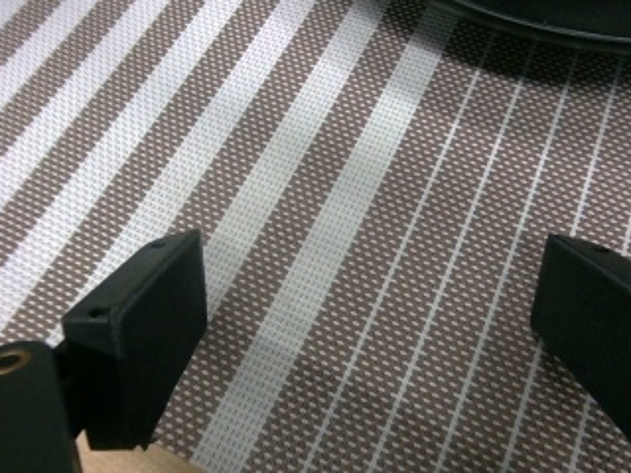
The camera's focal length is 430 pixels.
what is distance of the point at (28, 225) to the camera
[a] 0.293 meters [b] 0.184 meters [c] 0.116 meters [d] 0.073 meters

c

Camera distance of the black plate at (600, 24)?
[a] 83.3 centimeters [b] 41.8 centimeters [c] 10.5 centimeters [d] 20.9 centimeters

c

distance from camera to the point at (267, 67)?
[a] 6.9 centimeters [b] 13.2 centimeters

b

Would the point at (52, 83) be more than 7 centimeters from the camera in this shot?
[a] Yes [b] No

a

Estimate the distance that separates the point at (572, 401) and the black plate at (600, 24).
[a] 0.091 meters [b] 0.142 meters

a

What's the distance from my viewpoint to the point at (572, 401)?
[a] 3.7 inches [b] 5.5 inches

a

